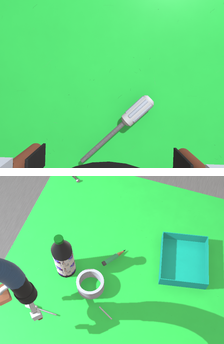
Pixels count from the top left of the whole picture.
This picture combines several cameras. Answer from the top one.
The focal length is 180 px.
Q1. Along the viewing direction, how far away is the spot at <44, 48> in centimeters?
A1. 22.3 centimeters

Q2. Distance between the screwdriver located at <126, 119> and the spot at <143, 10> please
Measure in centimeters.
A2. 13.5 centimeters

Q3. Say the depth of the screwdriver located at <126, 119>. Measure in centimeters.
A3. 21.0 centimeters

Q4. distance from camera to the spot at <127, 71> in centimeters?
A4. 22.3 centimeters

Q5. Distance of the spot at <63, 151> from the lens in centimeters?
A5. 23.1 centimeters

